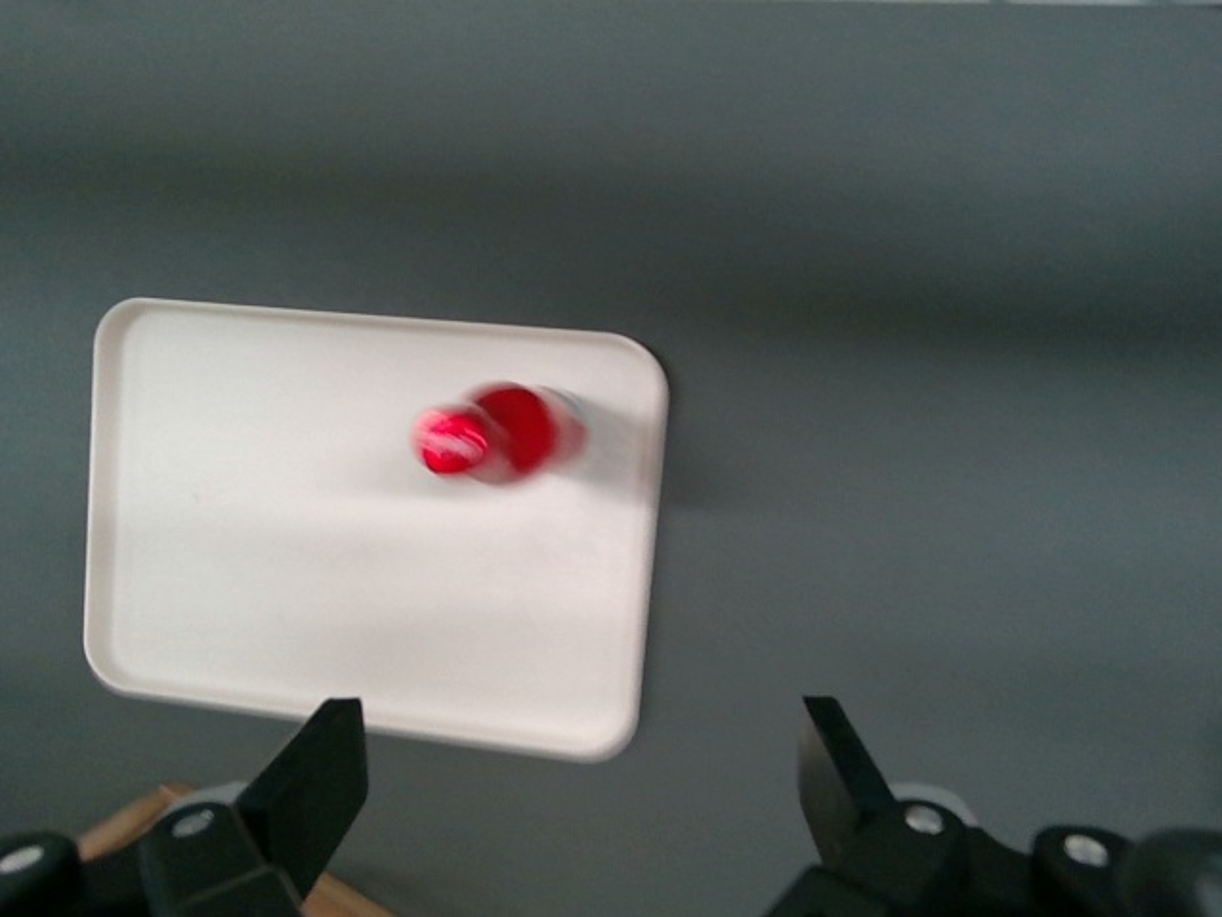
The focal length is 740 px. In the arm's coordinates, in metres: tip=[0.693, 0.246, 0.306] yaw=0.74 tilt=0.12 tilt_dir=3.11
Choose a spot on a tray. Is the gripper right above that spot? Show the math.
Tray: at (287, 554)
Going straight down, the gripper lands at: (649, 520)
Gap right in the image ≈ -0.242 m
Gap up in the image ≈ -0.022 m
Image right, in the arm's axes = (cos(yaw), sin(yaw)) = (cos(0.74), sin(0.74)) = (0.738, 0.674)
Image up, in the arm's axes = (-sin(yaw), cos(yaw)) = (-0.674, 0.738)
Move = gap right · image right + gap up · image up = -0.242 · (0.738, 0.674) + (-0.022) · (-0.674, 0.738) = (-0.164, -0.179) m
Target = tip + move = (0.693, 0.246) + (-0.164, -0.179) = (0.529, 0.067) m
Length of the move = √((-0.164)² + (-0.179)²) = 0.243 m
Lined up (within 0.02 m)? 0.243 ≥ 0.02, so no
